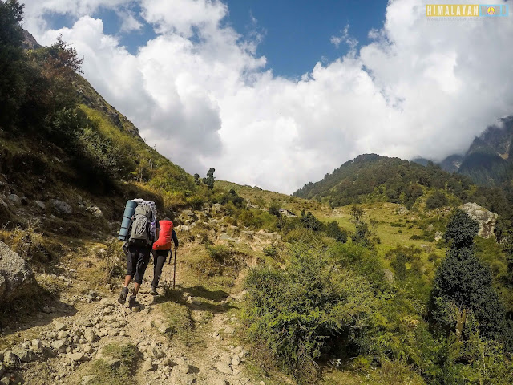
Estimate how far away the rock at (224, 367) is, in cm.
429.9
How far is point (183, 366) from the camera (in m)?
3.986
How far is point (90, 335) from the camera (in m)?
3.990
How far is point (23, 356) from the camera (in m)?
3.062
